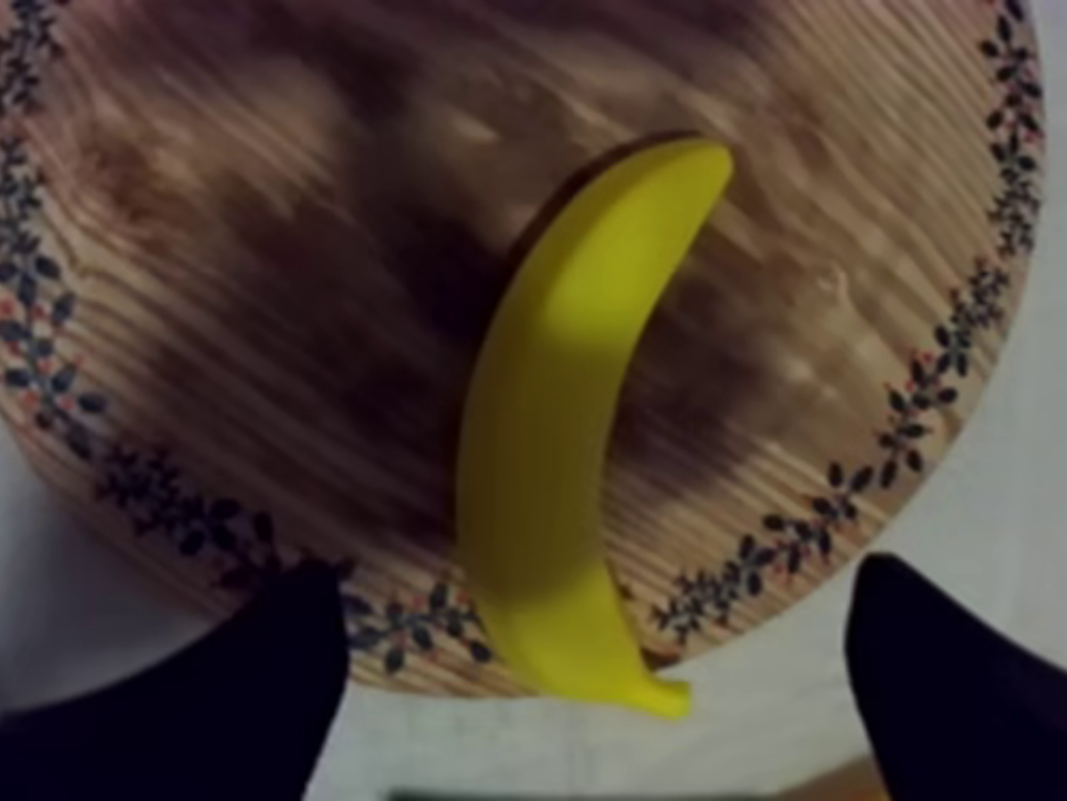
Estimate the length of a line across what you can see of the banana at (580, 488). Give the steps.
Physical size ≈ 12.2 cm
Edges: (564, 698), (606, 169)
Size in the image = √((606 − 564)² + (698 − 169)²) = 531 px
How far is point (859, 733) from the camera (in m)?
0.28
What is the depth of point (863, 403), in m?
0.23
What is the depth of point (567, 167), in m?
0.19
